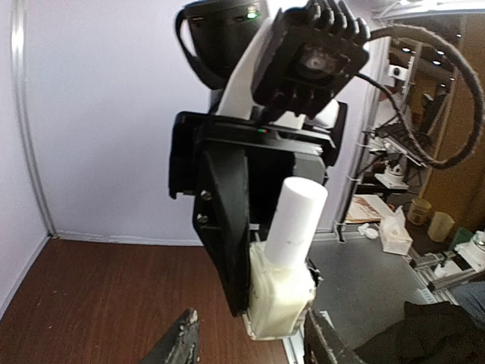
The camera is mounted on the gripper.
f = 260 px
to reach the small bottle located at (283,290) do the jaws go right? Yep.
From the wrist camera's point of view, how high or low is the small bottle relative to the gripper's aim, in inches? 0.8 in up.
Depth estimate for the small bottle, please. (Unit: inches) ~3.3 in.
